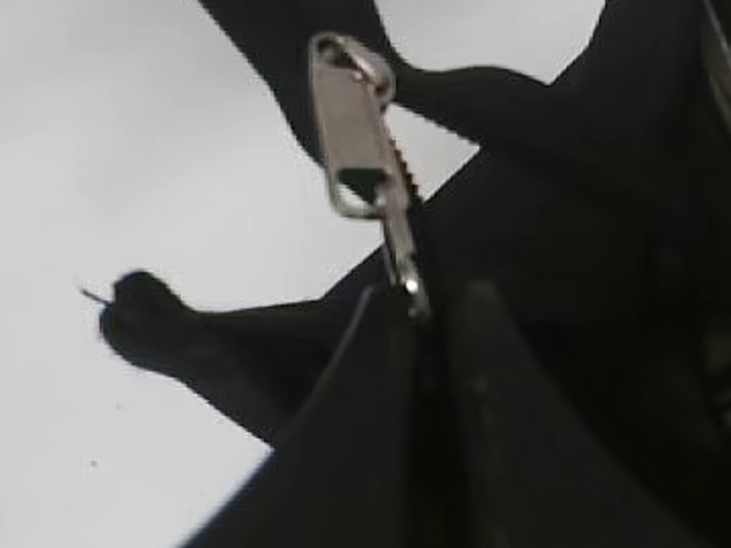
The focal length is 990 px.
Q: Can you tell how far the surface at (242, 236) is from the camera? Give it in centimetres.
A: 32.9 centimeters
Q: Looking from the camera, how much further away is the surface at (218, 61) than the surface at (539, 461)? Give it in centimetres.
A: 25.1 centimeters
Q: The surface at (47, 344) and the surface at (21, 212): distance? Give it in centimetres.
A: 4.5 centimeters
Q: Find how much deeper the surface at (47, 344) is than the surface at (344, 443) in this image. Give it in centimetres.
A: 25.0 centimeters
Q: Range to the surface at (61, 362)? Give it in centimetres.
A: 33.6 centimeters
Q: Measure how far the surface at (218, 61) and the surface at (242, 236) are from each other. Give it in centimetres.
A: 6.0 centimeters
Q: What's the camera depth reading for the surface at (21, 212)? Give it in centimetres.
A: 34.1 centimeters
